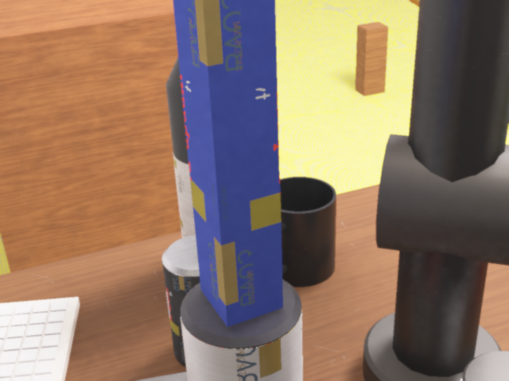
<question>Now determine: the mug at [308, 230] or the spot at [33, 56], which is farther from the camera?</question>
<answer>In terms of distance to the camera, between the mug at [308, 230] and the spot at [33, 56] the larger belongs to the spot at [33, 56].</answer>
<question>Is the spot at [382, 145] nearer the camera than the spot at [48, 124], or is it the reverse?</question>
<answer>Out of the spot at [382, 145] and the spot at [48, 124], closest to the camera is the spot at [48, 124].</answer>
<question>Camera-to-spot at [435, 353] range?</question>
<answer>The range from the camera to the spot at [435, 353] is 0.61 meters.</answer>
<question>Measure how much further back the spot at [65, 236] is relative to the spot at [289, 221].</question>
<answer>Depth-wise, the spot at [65, 236] exceeds the spot at [289, 221] by 1.36 meters.</answer>
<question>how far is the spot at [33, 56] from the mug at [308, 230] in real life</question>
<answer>distance from the mug at [308, 230] to the spot at [33, 56] is roughly 1.32 meters</answer>
